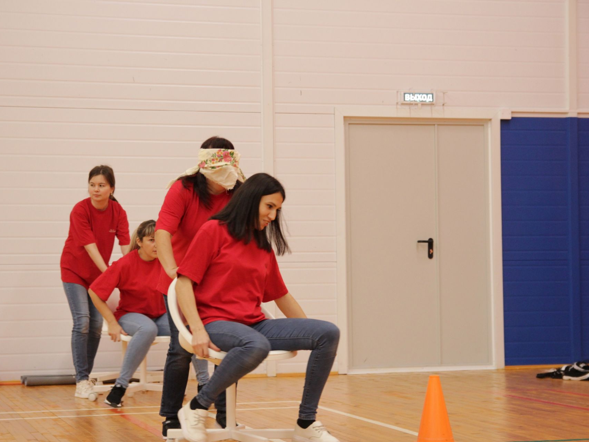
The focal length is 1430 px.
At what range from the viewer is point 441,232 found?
1283cm

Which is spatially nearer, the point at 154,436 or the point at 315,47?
the point at 154,436

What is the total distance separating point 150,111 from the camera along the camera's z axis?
11937 millimetres

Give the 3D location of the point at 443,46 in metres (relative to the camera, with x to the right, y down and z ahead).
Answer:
(1.35, -1.57, 12.89)

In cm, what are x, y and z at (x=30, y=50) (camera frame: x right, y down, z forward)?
(-215, -139, 1162)

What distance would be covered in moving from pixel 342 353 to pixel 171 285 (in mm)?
6477

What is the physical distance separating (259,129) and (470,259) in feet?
7.51

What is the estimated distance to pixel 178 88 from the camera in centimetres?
1204

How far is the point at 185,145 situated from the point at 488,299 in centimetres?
311

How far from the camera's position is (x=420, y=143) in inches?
504

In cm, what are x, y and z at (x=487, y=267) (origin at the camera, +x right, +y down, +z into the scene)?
(174, 42, 1292)

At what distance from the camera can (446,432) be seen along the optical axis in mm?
5821

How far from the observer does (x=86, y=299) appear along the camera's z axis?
976 cm

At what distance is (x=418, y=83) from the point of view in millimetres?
12774

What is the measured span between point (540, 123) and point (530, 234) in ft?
3.38

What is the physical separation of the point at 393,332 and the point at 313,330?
7049 millimetres

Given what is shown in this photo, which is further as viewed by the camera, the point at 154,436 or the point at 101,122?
the point at 101,122

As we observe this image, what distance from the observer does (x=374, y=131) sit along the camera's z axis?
41.6 feet

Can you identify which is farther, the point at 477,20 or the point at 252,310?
the point at 477,20

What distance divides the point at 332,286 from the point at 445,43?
2.47 m

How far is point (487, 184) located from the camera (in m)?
13.0
